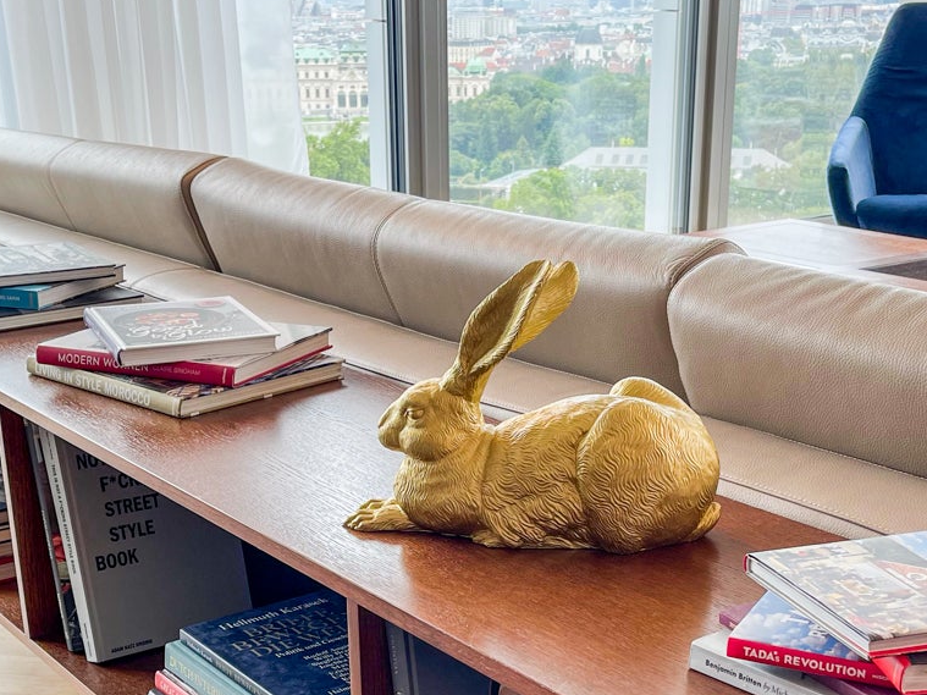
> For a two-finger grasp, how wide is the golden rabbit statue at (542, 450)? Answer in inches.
Approximately 11 inches.
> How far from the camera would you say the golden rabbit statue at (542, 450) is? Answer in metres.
Approximately 1.63 metres.
